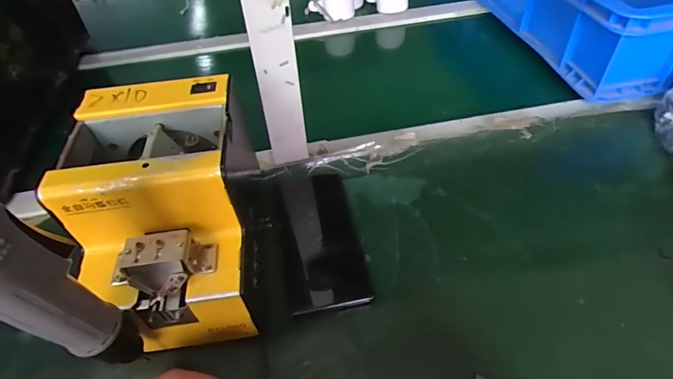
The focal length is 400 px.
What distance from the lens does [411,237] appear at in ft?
1.318

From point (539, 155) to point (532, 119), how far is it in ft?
0.174

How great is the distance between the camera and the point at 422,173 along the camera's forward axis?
45.3 centimetres

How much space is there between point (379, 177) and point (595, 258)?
227 mm

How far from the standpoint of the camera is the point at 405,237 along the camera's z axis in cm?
40.2

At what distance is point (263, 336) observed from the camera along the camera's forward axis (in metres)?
0.337

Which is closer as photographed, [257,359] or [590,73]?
[257,359]

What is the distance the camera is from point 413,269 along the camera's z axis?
0.377 meters

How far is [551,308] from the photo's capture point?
1.147 ft

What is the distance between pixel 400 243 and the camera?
15.62 inches

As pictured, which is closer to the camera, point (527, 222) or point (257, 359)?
point (257, 359)

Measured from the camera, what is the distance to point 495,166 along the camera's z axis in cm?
46.0

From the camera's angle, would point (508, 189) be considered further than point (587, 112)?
No

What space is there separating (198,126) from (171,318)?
0.527ft

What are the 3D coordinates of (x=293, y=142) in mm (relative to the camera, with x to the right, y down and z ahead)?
(-49, -52, 448)

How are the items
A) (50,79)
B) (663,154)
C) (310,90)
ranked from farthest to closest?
(310,90)
(50,79)
(663,154)

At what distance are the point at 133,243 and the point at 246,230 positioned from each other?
0.082 meters

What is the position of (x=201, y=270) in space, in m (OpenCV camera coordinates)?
(-0.099, 0.059, 0.292)

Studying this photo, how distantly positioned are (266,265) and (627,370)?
0.303m

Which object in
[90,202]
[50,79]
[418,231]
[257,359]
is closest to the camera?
[90,202]

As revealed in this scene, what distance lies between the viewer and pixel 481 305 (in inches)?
13.90

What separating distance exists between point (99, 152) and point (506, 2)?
661 millimetres

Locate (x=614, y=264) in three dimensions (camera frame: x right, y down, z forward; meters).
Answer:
(0.258, 0.070, 0.372)
